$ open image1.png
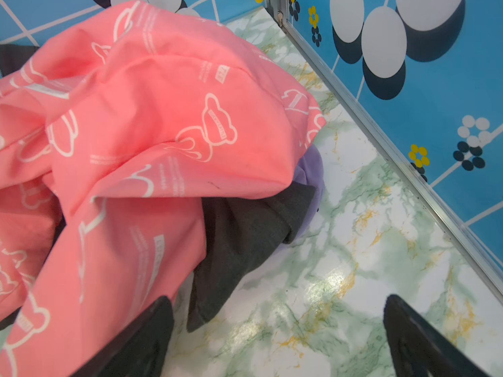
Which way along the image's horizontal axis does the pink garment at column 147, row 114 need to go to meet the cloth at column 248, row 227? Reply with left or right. right
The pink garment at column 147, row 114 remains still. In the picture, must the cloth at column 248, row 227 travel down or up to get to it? up
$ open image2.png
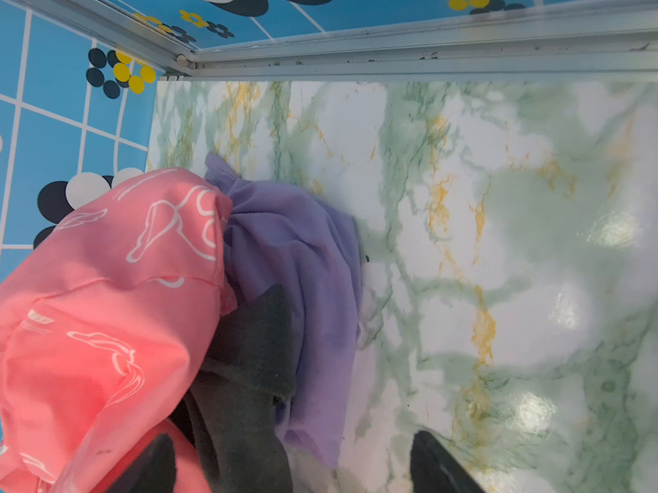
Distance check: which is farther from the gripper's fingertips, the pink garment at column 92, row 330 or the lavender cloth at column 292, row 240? lavender cloth
